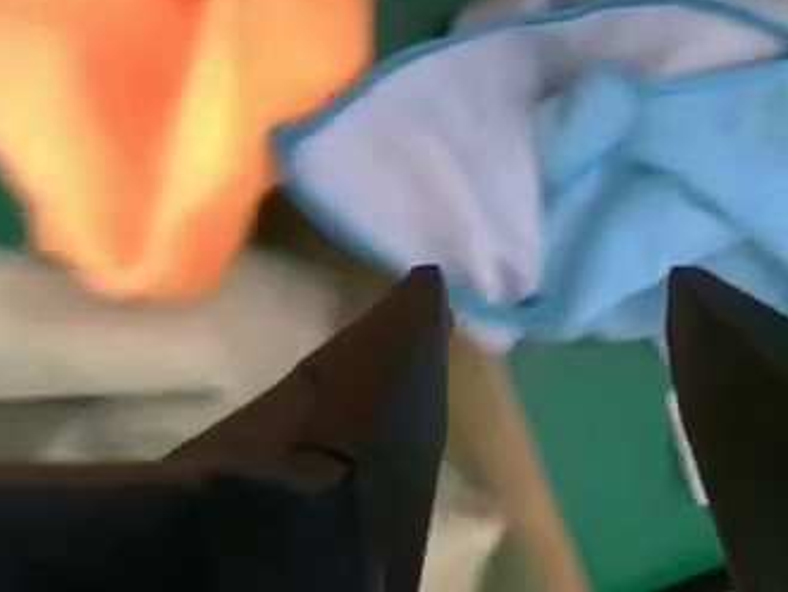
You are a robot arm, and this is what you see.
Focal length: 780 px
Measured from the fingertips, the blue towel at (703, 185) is 0.186 meters away.
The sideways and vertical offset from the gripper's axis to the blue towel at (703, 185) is 0.068 meters to the right and 0.044 meters down.
